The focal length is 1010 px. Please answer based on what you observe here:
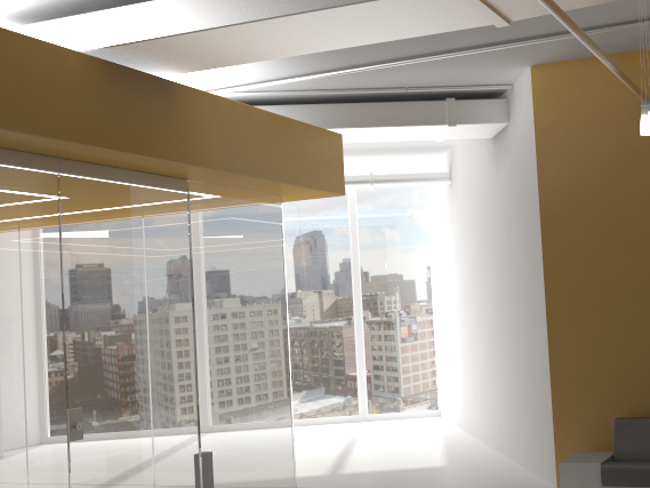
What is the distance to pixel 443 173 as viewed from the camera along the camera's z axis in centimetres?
1618

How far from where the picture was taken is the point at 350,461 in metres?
13.5

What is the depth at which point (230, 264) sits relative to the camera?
33.4 ft

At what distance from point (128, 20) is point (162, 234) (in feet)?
7.19

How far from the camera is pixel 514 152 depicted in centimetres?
1171

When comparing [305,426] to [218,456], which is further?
[305,426]

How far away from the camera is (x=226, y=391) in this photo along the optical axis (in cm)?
994

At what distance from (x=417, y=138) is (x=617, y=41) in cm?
338

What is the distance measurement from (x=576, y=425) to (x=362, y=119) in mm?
4259

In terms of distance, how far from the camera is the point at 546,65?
1071 cm

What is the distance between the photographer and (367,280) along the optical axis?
18.6m

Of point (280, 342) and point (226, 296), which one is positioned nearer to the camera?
point (226, 296)

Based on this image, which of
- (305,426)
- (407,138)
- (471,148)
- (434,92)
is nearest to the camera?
(434,92)

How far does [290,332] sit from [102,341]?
33.5 feet

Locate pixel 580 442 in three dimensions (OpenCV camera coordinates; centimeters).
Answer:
(267, 208, 1037)

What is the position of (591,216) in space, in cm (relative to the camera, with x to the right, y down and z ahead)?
(278, -29, 1042)

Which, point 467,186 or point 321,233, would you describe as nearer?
point 467,186

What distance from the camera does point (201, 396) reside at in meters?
9.57

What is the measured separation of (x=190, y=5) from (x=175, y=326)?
3.09 metres

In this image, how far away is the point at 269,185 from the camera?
10343 mm

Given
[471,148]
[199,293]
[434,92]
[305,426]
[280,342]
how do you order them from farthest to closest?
[305,426], [471,148], [434,92], [280,342], [199,293]

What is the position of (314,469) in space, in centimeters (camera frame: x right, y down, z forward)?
(-13, 288, 1299)

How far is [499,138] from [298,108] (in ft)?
8.39
